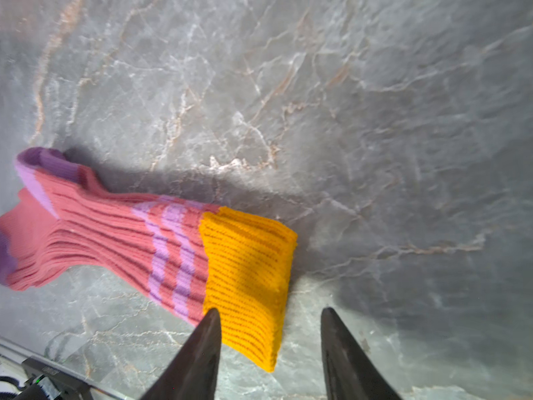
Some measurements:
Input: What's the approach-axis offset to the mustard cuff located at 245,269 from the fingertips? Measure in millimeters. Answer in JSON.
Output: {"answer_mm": 17}
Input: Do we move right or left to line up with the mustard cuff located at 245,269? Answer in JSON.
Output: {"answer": "left"}
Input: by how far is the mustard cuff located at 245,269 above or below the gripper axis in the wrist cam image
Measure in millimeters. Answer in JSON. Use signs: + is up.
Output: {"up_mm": 11}
